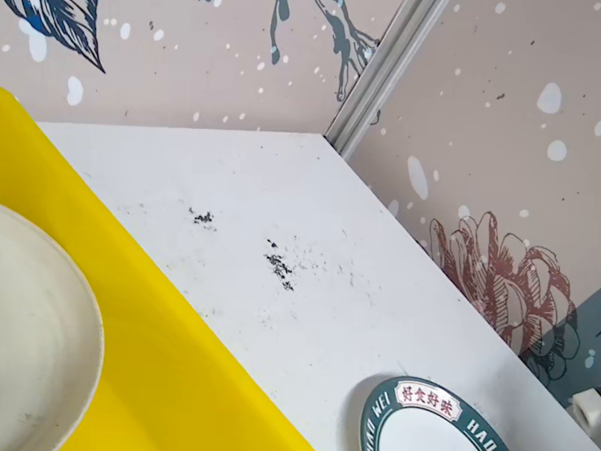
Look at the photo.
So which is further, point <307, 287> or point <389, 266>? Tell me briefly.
Point <389, 266>, by depth.

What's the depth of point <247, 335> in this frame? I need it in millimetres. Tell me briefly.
About 429 millimetres from the camera.

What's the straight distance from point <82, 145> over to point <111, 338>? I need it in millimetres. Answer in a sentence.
My estimate is 247 millimetres.

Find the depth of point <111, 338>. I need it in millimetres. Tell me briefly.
313 millimetres or so.

